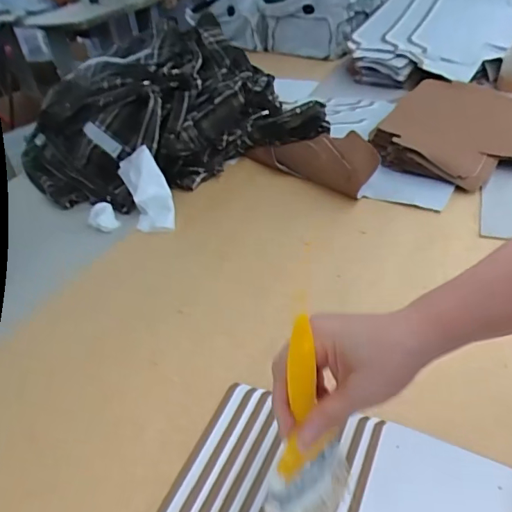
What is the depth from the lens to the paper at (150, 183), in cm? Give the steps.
Edge pixels: (140, 146), (168, 230)
True span across the view ≈ 15.1 cm
Apparent span = √((168 − 140)² + (230 − 146)²) = 89 px
Focal length ≈ 480 px
Depth = focal length × true span / apparent span = 480 × 15.1 / 89 = 81.4 cm
